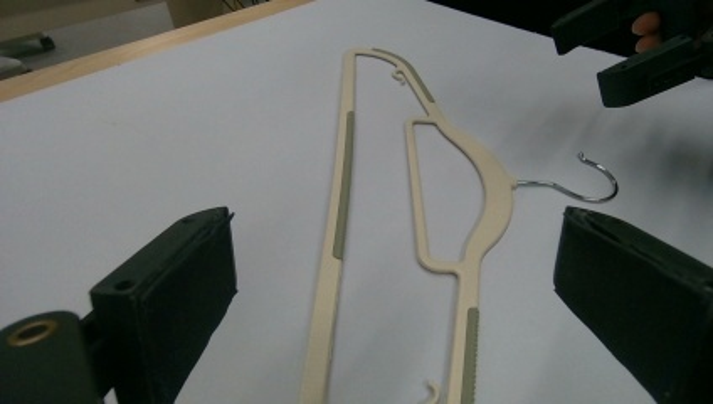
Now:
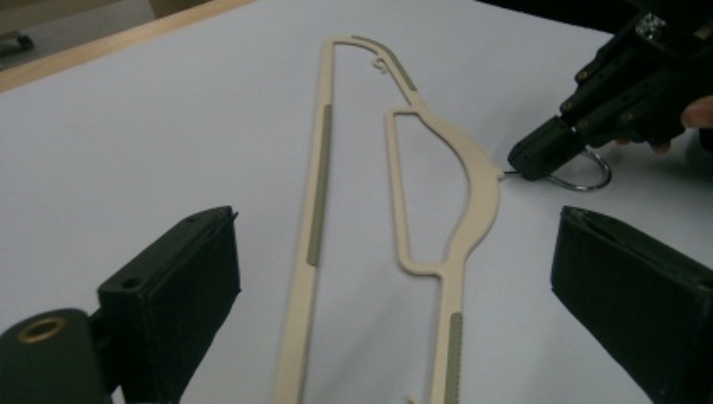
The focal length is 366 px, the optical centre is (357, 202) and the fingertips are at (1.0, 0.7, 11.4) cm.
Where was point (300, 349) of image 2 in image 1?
[327, 334]
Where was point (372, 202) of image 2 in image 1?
[393, 204]
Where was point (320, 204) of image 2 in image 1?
[344, 203]
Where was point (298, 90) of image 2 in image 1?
[321, 97]
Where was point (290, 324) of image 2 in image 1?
[316, 311]
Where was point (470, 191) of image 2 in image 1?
[486, 197]
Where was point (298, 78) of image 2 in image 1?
[321, 86]
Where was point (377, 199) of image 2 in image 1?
[397, 201]
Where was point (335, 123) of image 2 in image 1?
[357, 130]
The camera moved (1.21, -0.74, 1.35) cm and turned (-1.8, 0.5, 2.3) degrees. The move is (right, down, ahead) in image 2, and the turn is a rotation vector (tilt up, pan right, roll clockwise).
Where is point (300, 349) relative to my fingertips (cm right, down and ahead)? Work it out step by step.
Match in image 1: (327, 334)
Lens distortion: small
Without the rotation = (327, 334) rotated by (1.8, -0.5, -2.3) degrees = (329, 322)
Shift in x = 329 − 300 = 29 px
Pixels from centre = 329 − 357 = -28 px
Depth = (focal length × move right − pixels from centre × move ahead) ÷ shift = (366 × 1.21 − (-28) × 1.35) ÷ 29 = (442.86 − (-37.8)) ÷ 29 = 480.66 ÷ 29 = 16.6 cm
Right of the camera = (x − centre x) × depth ÷ focal length = (300 − 357) × 16.6 ÷ 366 = -2.6 cm
Down from the camera = (y − centre y) × depth ÷ focal length = (349 − 202) × 16.6 ÷ 366 = 6.7 cm
From the fingertips = (right, down, depth) − fingertips = (-2.6, 6.7, 16.6) − (1.0, 0.7, 11.4) = (-3.6, 6.0, 5.2) cm
Would the fingertips close on that exact spot? no
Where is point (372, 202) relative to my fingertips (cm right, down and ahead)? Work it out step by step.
Match in image 1: (393, 204)
Lens distortion: small
Without the rotation = (393, 204) rotated by (1.8, -0.5, -2.3) degrees = (390, 191)
Shift in x = 390 − 372 = 18 px
Pixels from centre = 390 − 357 = 33 px
Depth = (focal length × move right − pixels from centre × move ahead) ÷ shift = (366 × 1.21 − 33 × 1.35) ÷ 18 = (442.86 − 44.55) ÷ 18 = 398.31 ÷ 18 = 22.1 cm
Right of the camera = (x − centre x) × depth ÷ focal length = (372 − 357) × 22.1 ÷ 366 = 0.9 cm
Down from the camera = (y − centre y) × depth ÷ focal length = (202 − 202) × 22.1 ÷ 366 = 0.0 cm
From the fingertips = (right, down, depth) − fingertips = (0.9, 0.0, 22.1) − (1.0, 0.7, 11.4) = (-0.1, -0.7, 10.7) cm
Would the fingertips close on that exact spot? no
